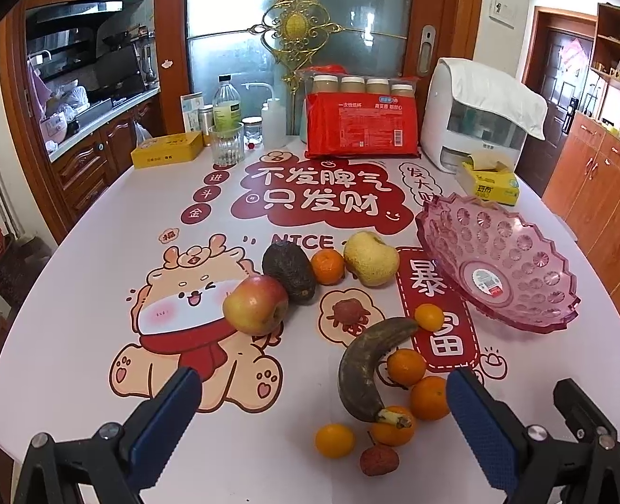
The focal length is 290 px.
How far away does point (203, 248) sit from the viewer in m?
0.42

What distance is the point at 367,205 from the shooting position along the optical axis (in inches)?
20.43

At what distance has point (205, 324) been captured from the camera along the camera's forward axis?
1.051 ft

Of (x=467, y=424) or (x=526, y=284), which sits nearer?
(x=467, y=424)

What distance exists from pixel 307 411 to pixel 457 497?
0.18 metres

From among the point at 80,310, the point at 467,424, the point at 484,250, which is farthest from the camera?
the point at 484,250

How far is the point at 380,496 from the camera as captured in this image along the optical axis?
18.4 cm

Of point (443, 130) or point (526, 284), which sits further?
point (443, 130)

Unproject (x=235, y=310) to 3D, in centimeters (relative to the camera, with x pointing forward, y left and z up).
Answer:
(27.8, 7.5, -5.7)

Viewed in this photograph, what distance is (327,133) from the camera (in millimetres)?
617

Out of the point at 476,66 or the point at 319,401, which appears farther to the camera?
the point at 476,66

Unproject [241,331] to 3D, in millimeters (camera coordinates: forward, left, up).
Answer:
(286, 71, -81)

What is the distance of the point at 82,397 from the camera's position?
23.1 cm

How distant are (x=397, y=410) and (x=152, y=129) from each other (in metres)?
2.29

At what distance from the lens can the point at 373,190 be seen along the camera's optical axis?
1.837 ft

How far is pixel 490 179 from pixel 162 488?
0.77m

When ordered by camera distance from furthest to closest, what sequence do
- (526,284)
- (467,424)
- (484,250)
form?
(484,250), (526,284), (467,424)

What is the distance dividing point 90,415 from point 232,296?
0.23 metres

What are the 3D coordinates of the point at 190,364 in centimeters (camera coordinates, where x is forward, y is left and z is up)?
(28.1, 13.2, -11.9)

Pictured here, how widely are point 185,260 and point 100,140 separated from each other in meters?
1.51

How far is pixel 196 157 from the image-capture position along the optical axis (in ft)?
2.24

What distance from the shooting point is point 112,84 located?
1.45 metres

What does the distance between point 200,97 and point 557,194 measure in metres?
2.37
